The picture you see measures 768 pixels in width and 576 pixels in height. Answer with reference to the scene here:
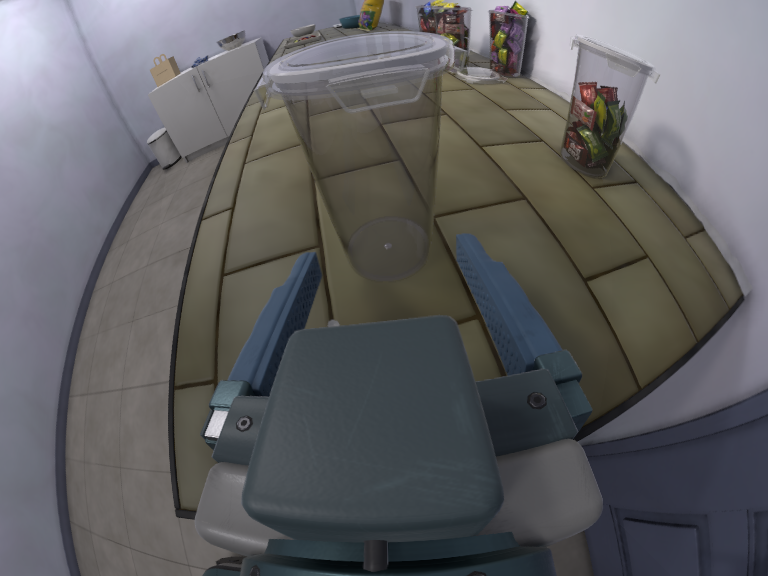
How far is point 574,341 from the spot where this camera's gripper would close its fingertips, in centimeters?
14.2

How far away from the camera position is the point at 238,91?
5.724 ft

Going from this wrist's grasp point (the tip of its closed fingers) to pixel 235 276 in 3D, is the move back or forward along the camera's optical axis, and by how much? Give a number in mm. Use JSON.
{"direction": "forward", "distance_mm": 67}

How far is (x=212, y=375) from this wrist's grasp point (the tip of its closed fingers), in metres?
0.157

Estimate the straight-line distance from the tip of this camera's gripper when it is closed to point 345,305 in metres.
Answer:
0.058

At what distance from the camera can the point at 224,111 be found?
1840 millimetres

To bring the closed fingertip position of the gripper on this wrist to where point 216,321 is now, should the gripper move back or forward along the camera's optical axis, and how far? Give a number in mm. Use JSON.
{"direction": "forward", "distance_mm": 45}

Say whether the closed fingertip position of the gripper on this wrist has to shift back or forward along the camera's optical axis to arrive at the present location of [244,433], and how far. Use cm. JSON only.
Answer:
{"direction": "back", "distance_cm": 11.2}

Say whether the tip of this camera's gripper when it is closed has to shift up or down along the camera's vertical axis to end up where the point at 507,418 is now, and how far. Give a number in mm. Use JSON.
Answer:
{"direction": "down", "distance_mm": 46}

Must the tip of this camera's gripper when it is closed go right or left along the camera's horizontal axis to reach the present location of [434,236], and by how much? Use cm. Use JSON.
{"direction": "right", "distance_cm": 4.0}

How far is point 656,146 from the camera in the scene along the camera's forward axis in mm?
249

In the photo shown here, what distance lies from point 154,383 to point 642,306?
154.9 centimetres

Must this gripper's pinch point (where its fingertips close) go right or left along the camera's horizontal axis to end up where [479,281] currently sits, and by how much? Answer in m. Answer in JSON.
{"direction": "right", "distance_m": 0.040}

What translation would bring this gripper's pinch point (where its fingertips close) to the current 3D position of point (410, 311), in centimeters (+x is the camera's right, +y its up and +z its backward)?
(1.6, -3.5, -3.1)

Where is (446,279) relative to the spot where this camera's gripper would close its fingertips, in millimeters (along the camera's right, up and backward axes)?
(44, -13, -41)

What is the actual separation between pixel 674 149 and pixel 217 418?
52.2 centimetres

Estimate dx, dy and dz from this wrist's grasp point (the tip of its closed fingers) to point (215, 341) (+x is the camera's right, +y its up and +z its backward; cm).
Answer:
(-13.6, -6.2, -3.4)

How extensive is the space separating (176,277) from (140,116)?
2.158 metres

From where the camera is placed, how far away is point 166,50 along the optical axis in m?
1.421

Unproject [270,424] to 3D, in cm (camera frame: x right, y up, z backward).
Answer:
(-1.6, -1.9, -3.5)
